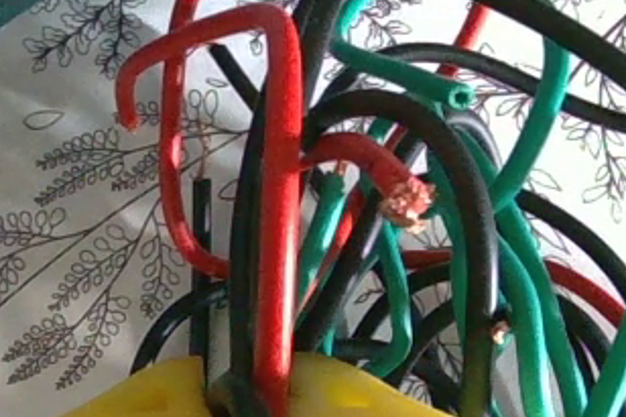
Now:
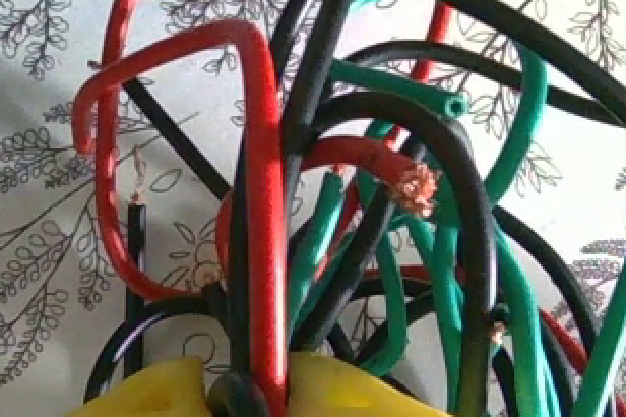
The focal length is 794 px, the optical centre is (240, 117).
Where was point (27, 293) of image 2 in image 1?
[89, 298]
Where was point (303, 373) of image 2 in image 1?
on the gripper
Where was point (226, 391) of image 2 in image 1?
on the gripper
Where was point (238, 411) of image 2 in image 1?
on the gripper
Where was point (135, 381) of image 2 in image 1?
on the gripper
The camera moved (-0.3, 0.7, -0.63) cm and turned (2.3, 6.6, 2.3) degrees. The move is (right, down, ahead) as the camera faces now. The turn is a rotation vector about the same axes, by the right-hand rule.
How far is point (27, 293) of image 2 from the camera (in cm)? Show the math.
In image 1: (89, 298)
Lens distortion: small
Corrected for the turn = (89, 298) rotated by (-2.3, -6.6, -2.3) degrees = (-2, 346)
Shift in y = 346 - 293 = 53 px
Pixels from centre = 346 - 117 = 229 px
Depth = (focal length · move down - pixels from centre · move ahead) / shift = (794 · 0.7 - 229 · (-0.63)) / 53 = (555.8 - (-144.27)) / 53 = 700.07 / 53 = 13.2 cm
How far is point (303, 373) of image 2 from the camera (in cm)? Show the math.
In image 1: it moves with the camera, so can't triangulate
Estimated depth ≈ 8.6 cm
